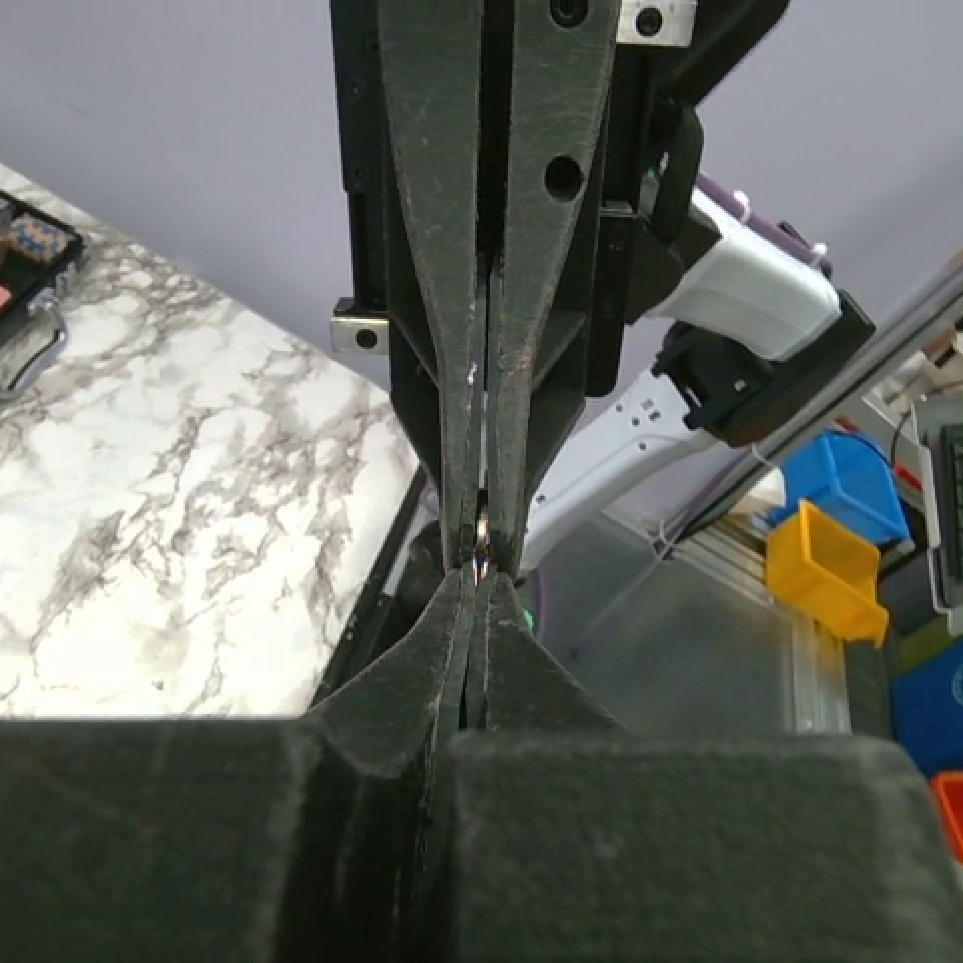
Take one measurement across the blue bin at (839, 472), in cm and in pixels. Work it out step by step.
Actual span ≈ 16.1 cm
Edges: (786, 476), (897, 494)
Span in pixels = √((897 - 786)² + (494 - 476)²) = 112 px
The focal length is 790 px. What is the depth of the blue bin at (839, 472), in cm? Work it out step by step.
Depth = focal length × actual span / span in pixels = 790 × 16.1 / 112 = 113.6 cm
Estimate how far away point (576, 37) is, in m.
0.157
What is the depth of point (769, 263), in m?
0.409
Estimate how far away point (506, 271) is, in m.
0.158
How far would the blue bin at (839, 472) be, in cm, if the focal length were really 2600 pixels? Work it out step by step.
Depth = focal length × actual span / span in pixels = 2600 × 16.1 / 112 = 373.8 cm
